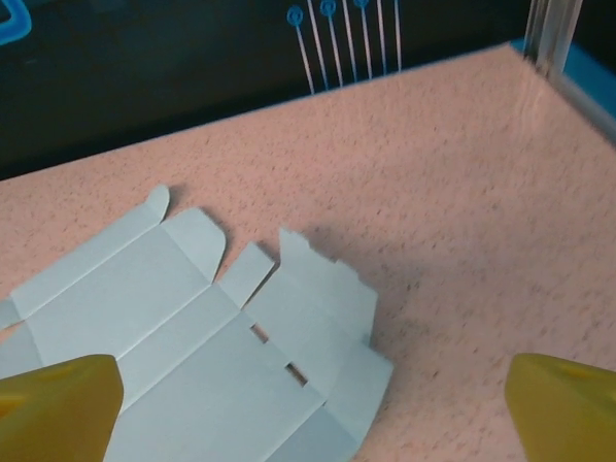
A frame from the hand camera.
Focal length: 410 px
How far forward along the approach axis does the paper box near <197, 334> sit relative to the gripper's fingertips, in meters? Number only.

0.170

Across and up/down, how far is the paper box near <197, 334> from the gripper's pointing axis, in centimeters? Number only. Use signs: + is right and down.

(-8.6, 13.9)

